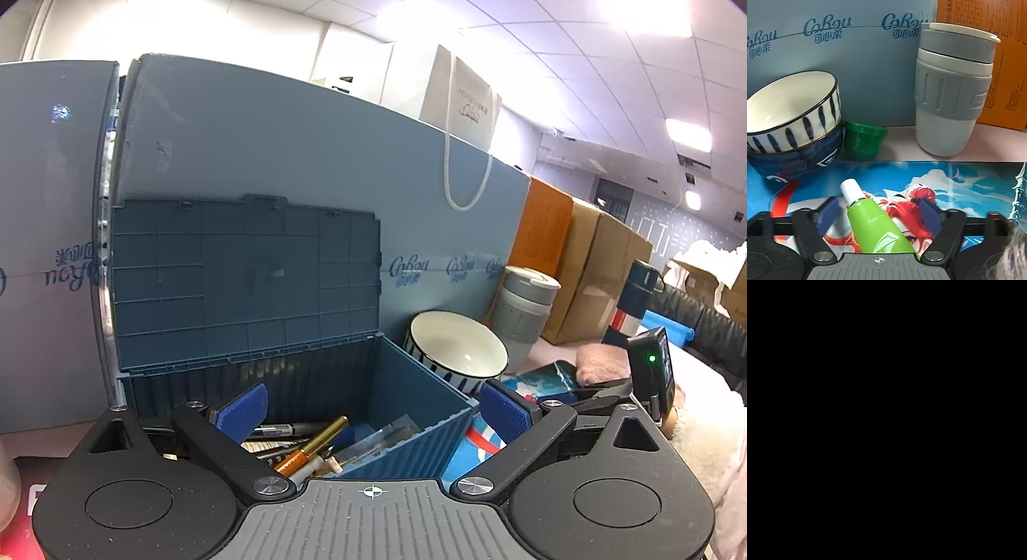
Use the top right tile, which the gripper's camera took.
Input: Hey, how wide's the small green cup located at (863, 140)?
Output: 3.9 centimeters
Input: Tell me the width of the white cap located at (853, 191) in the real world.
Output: 1.5 centimeters
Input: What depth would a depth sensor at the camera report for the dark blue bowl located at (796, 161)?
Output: 14.5 centimeters
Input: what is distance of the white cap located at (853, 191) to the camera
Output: 14.7 centimeters
